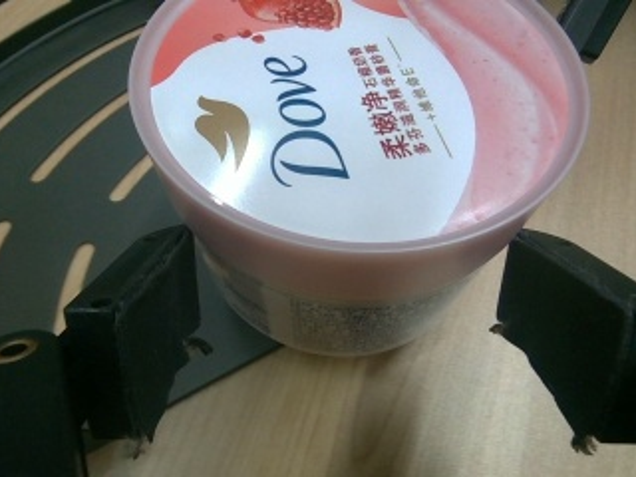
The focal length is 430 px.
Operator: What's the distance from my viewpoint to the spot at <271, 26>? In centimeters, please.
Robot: 8.3 cm
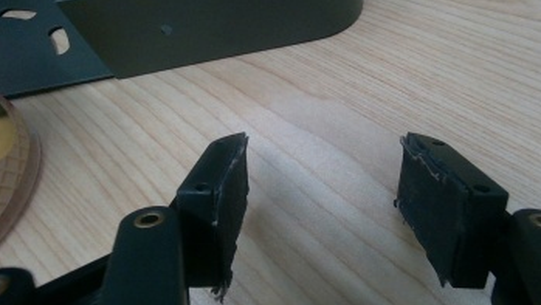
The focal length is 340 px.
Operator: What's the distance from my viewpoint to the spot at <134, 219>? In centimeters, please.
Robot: 6.7 cm
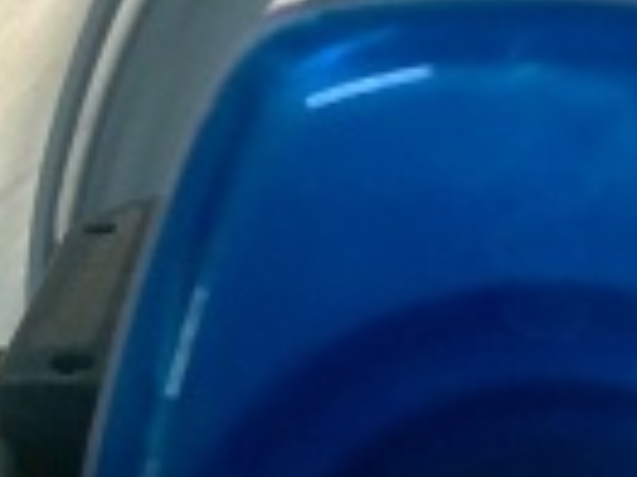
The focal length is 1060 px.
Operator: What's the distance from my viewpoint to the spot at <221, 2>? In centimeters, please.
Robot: 26.5 cm
